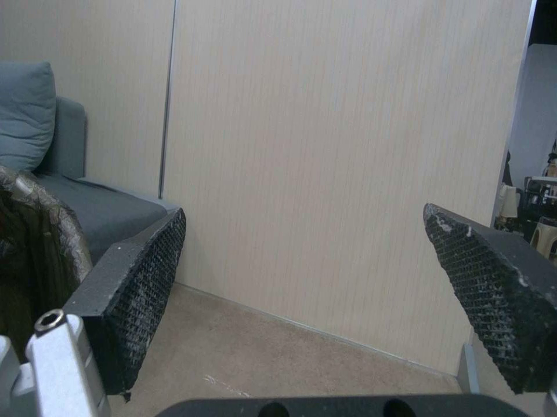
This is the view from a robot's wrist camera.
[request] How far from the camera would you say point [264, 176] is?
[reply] About 43.8 inches
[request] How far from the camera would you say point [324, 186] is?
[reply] About 41.5 inches
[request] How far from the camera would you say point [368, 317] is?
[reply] About 42.3 inches
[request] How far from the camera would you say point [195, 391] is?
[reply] About 30.0 inches
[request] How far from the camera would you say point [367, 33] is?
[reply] About 37.4 inches
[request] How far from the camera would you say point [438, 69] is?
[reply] About 35.9 inches
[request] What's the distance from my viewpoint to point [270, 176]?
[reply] About 43.6 inches
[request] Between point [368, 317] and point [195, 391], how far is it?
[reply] About 25.7 inches
